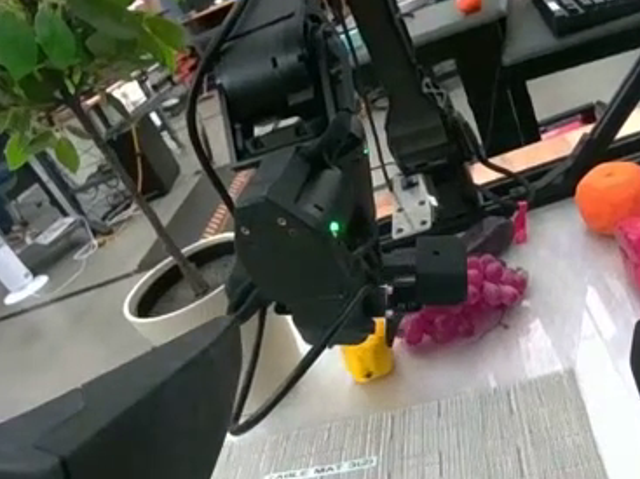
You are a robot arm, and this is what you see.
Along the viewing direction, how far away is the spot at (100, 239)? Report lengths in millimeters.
About 4067 millimeters from the camera.

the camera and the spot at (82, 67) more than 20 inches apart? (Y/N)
N

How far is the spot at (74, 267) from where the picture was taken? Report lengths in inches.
Around 150.7 inches.

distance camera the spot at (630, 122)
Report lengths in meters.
It's roughly 0.648 meters from the lens.

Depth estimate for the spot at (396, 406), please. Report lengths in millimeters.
About 463 millimeters from the camera.

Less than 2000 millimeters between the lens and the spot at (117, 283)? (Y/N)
N

